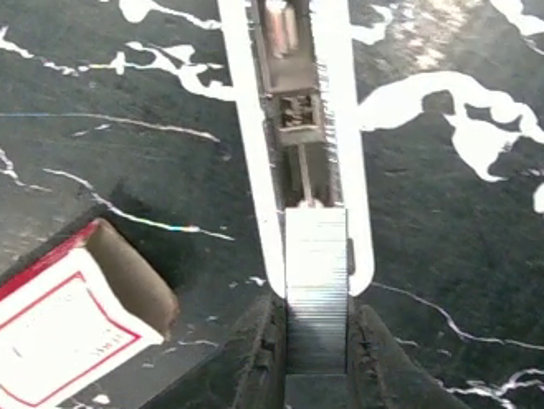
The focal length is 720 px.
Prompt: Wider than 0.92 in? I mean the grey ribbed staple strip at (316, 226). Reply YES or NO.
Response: NO

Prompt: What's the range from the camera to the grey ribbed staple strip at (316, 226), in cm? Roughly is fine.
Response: I'd estimate 14 cm.

